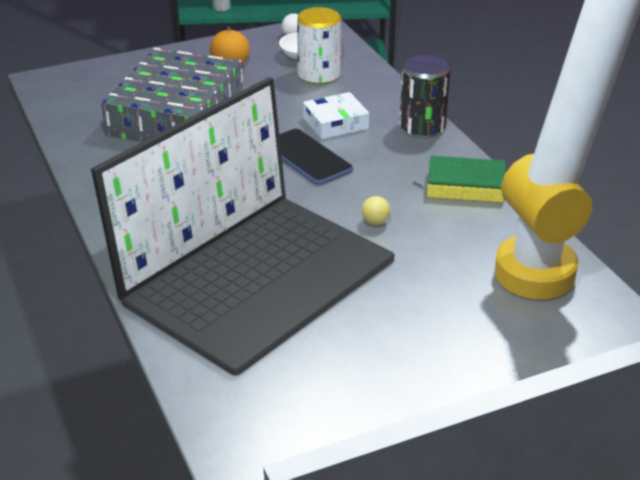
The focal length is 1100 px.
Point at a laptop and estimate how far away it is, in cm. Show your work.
Location: (224, 235)
Endpoints: (158, 134), (295, 333)
Span in the image = √((295 − 158)² + (333 − 134)²) = 242 px
Actual span ≈ 29.6 cm
Depth = focal length × actual span ÷ span in the image = 1100 × 29.6 ÷ 242 = 134.5 cm
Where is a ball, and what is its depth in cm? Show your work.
Location: (375, 210)
Endpoints: (376, 196), (376, 224)
Span in the image = 224 − 196 = 28 px
Actual span ≈ 3.9 cm
Depth = focal length × actual span ÷ span in the image = 1100 × 3.9 ÷ 28 = 153.2 cm
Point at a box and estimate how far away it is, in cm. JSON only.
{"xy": [168, 92], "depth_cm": 172.1}
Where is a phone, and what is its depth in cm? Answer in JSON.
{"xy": [312, 158], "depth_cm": 166.1}
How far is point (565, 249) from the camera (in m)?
1.429
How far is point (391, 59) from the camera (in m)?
3.402
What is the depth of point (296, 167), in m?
1.642
